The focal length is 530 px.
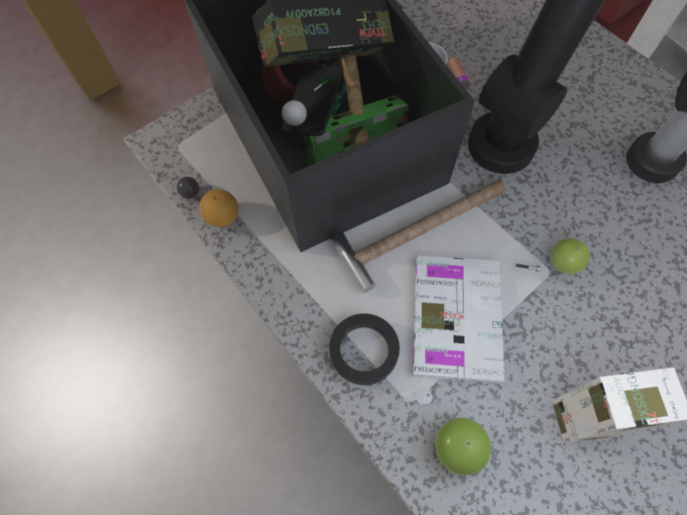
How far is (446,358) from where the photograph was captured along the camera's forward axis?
817mm

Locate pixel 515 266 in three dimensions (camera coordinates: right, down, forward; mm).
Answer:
(289, 15, 889)

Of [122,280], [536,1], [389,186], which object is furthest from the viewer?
[122,280]

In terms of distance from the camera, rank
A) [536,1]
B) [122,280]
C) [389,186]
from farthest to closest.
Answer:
[122,280], [536,1], [389,186]

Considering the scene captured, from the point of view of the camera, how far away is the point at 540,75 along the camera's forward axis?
801 millimetres

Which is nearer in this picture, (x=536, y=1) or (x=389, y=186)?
(x=389, y=186)

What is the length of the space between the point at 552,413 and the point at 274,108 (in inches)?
28.86

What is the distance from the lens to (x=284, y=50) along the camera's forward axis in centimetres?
77.4

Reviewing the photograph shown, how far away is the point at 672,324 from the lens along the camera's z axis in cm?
85.2

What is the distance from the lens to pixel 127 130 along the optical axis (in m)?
2.07

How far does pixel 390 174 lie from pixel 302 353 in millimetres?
315

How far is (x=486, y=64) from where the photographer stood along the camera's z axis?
1.09 metres

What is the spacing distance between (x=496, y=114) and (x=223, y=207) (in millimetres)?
481

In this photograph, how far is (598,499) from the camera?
0.75 meters

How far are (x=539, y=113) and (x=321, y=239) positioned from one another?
0.40m

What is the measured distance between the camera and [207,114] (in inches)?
41.02

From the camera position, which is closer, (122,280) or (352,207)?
(352,207)

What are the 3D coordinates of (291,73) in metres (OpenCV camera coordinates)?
(-0.105, -0.374, 1.076)

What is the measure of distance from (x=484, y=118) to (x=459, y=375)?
48.1 cm

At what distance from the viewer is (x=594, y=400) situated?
26.36 inches

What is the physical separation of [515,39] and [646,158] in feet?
1.23

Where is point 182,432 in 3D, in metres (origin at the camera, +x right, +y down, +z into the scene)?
(-0.485, 0.528, 1.593)

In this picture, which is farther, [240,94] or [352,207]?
[352,207]
